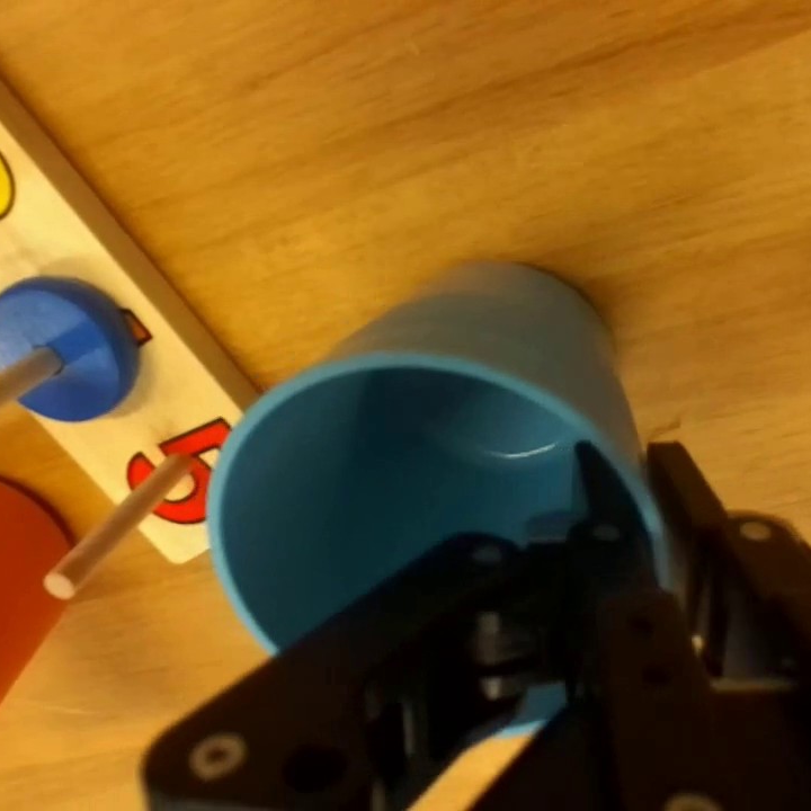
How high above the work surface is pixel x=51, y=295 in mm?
about 22 millimetres

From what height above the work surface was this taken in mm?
about 193 millimetres

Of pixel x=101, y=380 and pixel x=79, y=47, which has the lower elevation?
pixel x=79, y=47

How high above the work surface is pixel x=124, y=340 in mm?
about 18 millimetres

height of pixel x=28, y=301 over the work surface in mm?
about 22 millimetres

